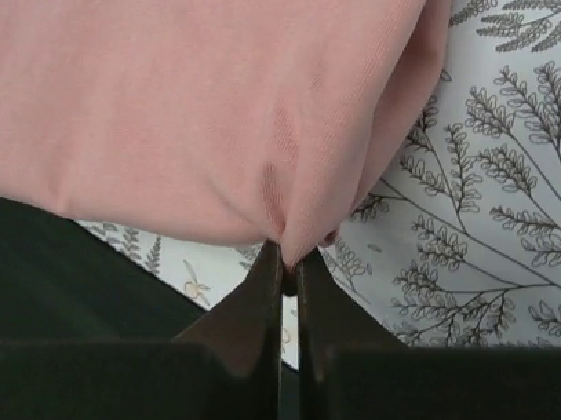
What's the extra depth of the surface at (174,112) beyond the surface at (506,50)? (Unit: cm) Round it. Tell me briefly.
The surface at (174,112) sits deeper in the scene than the surface at (506,50), by 5 cm.

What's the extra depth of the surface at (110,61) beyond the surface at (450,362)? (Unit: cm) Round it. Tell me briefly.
The surface at (110,61) sits deeper in the scene than the surface at (450,362), by 18 cm.

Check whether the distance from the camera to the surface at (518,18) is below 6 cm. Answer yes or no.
No

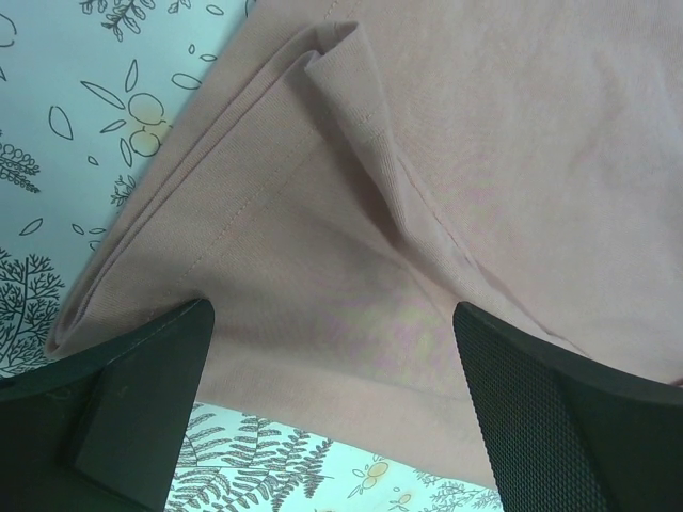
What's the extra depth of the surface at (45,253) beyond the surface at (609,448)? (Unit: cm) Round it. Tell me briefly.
The surface at (45,253) sits deeper in the scene than the surface at (609,448), by 6 cm.

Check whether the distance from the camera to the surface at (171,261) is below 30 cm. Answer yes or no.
Yes

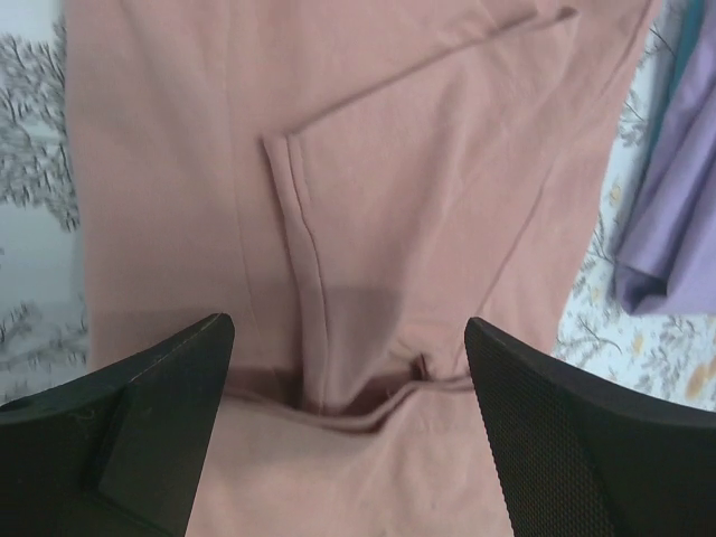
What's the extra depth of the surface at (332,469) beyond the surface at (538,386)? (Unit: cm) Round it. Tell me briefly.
The surface at (332,469) sits deeper in the scene than the surface at (538,386), by 10 cm.

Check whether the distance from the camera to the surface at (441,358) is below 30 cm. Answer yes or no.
Yes

